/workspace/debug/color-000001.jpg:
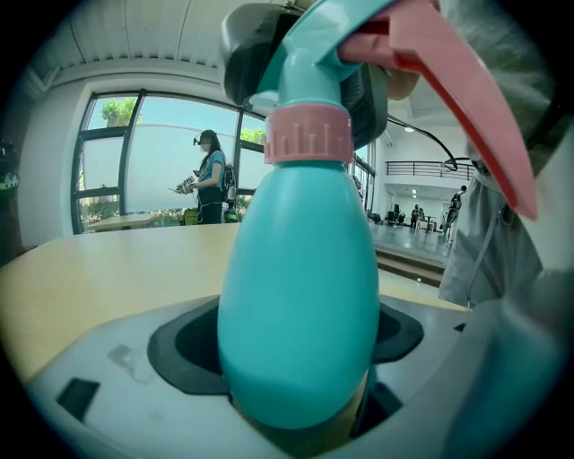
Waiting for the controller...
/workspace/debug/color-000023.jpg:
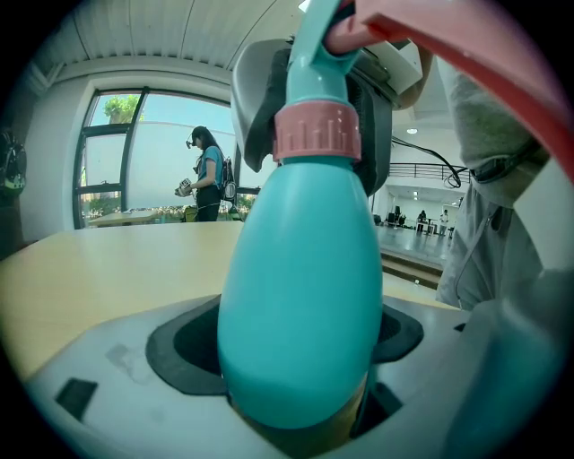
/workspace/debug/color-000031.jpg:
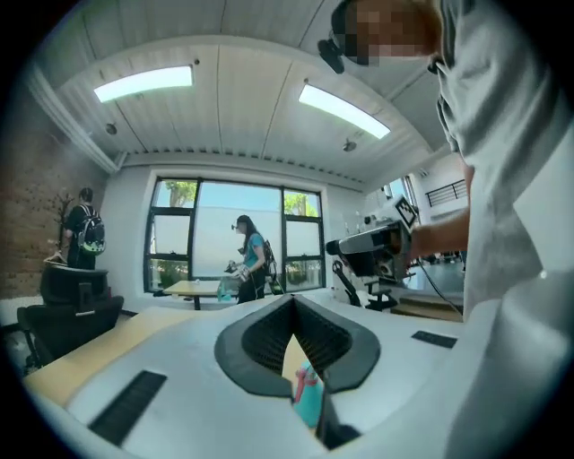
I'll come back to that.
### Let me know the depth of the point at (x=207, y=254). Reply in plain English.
The distance from the camera to the point at (x=207, y=254) is 2.22m.

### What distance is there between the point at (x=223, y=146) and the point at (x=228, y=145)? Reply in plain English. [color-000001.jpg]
The point at (x=223, y=146) and the point at (x=228, y=145) are 0.08m apart.

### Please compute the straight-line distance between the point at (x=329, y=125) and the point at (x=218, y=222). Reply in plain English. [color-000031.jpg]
The Euclidean distance from the point at (x=329, y=125) to the point at (x=218, y=222) measures 2.48m.

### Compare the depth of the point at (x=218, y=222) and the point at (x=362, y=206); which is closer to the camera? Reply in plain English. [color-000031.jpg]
Measured from the camera, the closer of the point at (x=218, y=222) and the point at (x=362, y=206) is the point at (x=218, y=222).

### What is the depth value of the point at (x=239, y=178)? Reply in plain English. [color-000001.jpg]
The scene depth at the point at (x=239, y=178) is 2.21m.

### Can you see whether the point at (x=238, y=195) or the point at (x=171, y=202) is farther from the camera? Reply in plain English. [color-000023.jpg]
Looking at the point at (x=238, y=195) and the point at (x=171, y=202), the one further back is the point at (x=238, y=195).

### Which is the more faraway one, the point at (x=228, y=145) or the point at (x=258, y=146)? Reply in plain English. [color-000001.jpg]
Of the point at (x=228, y=145) and the point at (x=258, y=146), the more distant from the viewpoint is the point at (x=258, y=146).

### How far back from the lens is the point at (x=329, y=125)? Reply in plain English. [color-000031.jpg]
As far as I can tell, the point at (x=329, y=125) is 1.63m from the camera.

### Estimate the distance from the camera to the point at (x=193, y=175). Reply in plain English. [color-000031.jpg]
The point at (x=193, y=175) sits 2.17m from the camera.

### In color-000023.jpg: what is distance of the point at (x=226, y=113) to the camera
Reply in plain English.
The point at (x=226, y=113) has a depth from the camera of 1.77m.

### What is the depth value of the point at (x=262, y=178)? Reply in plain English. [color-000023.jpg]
The point at (x=262, y=178) sits 2.50m from the camera.

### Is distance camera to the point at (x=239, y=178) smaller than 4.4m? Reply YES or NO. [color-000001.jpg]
YES

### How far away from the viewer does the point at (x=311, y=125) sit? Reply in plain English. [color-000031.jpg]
The range from the camera to the point at (x=311, y=125) is 1.65m.

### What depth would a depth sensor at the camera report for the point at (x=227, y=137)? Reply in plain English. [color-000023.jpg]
The point at (x=227, y=137) sits 1.91m from the camera.

